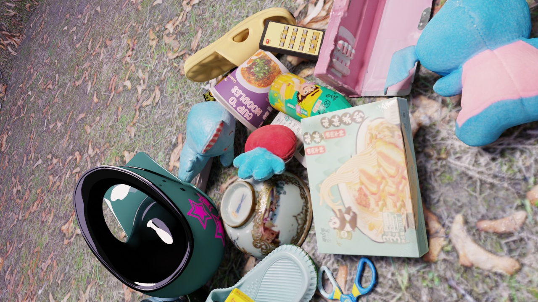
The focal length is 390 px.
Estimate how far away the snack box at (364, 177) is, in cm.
51.2
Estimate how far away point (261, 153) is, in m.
0.582
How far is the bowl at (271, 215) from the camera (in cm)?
62.3
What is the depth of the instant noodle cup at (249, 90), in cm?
70.4
